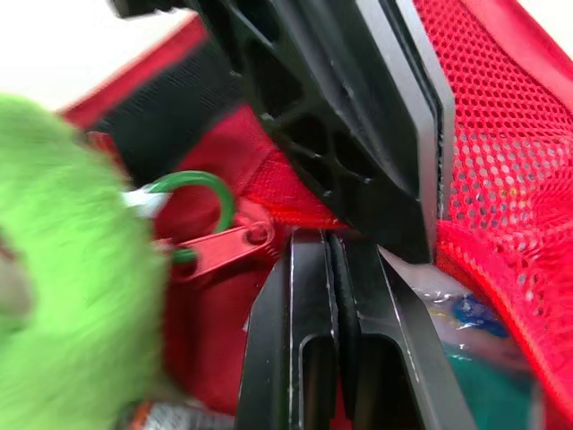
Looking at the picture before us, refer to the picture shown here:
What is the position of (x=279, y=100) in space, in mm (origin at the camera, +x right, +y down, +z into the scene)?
(-1, -22, 66)

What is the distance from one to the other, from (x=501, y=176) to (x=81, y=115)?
137 millimetres

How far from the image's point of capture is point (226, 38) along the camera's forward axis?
0.210ft

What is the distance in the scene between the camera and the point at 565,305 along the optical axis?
9.4 cm

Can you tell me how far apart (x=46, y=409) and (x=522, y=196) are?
13.8 cm

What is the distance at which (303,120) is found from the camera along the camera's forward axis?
6.5 cm

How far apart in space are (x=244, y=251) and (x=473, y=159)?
80 mm

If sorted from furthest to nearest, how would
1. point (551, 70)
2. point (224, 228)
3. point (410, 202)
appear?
point (551, 70), point (224, 228), point (410, 202)

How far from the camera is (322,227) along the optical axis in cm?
8.7

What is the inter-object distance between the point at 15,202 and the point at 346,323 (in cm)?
6.7

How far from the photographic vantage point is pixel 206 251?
0.092m

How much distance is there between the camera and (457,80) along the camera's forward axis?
5.23 inches

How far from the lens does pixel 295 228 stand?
9.0 centimetres

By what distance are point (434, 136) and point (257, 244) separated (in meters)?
0.051

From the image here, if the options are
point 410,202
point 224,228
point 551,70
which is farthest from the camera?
point 551,70

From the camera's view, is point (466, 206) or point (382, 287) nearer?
point (382, 287)

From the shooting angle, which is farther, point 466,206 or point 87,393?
point 466,206

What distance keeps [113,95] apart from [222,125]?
0.132 ft

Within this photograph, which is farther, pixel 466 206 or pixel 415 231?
pixel 466 206

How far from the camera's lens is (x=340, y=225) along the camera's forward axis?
0.086 metres

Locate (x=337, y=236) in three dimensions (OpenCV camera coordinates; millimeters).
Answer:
(12, 5, 82)

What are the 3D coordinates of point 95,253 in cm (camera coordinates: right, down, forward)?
(-3.9, 0.8, 7.1)

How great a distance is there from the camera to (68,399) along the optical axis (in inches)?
2.72
